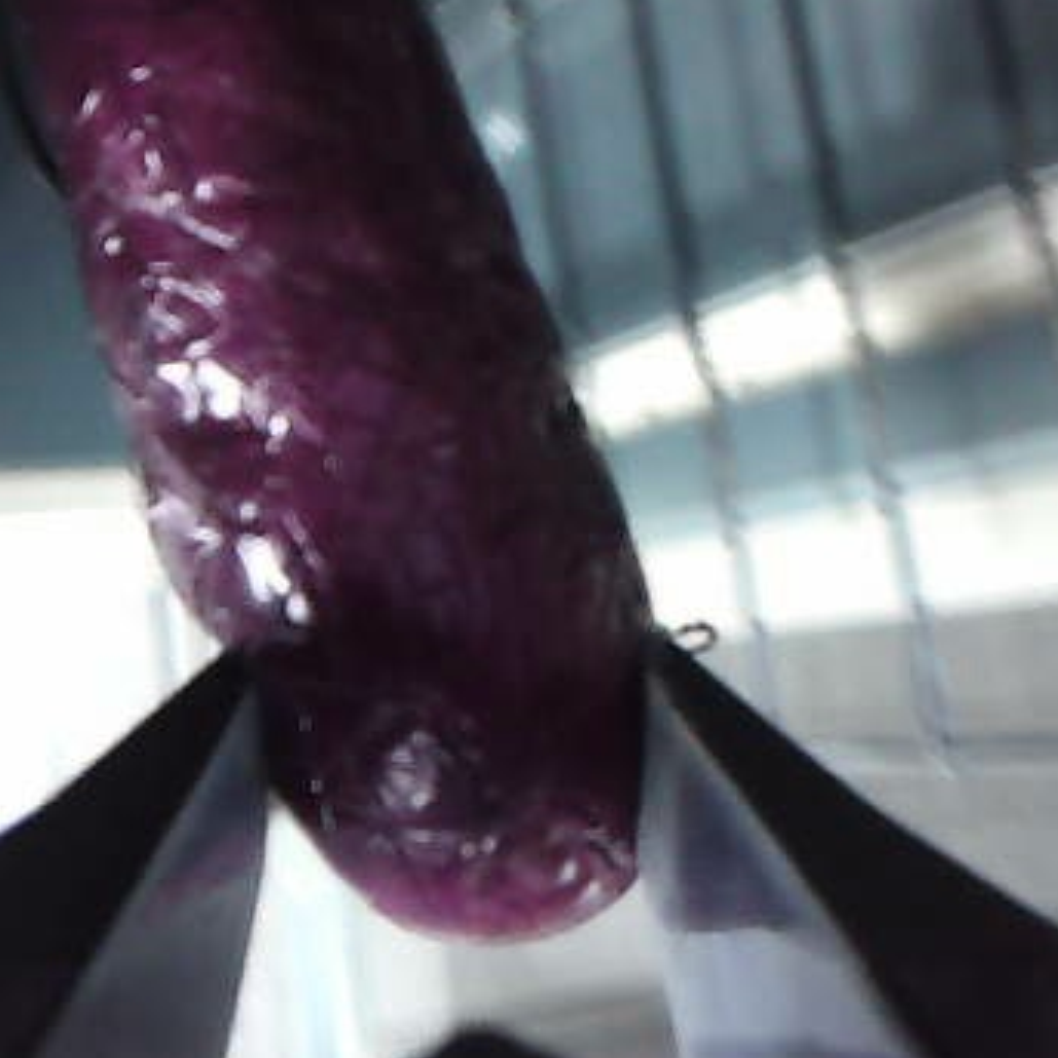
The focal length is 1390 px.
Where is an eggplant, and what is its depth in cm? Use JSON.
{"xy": [353, 473], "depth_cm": 10.6}
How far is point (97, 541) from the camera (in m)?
0.328
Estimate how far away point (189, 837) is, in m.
0.095
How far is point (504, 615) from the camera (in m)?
0.108
